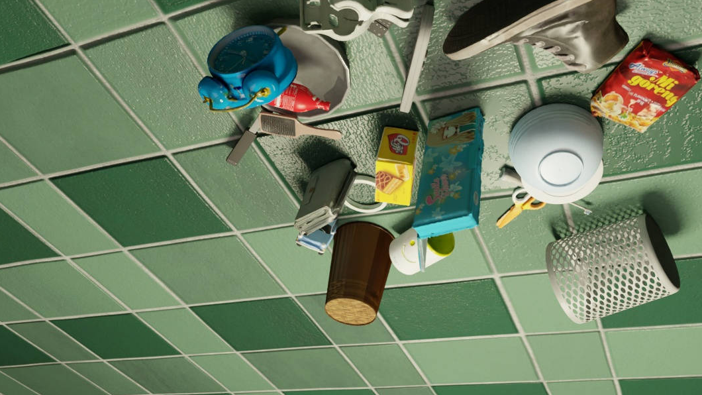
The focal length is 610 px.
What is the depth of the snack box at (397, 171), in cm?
102.2
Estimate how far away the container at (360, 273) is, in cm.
120.3
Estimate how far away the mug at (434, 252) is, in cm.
117.7
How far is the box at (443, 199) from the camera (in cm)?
93.0
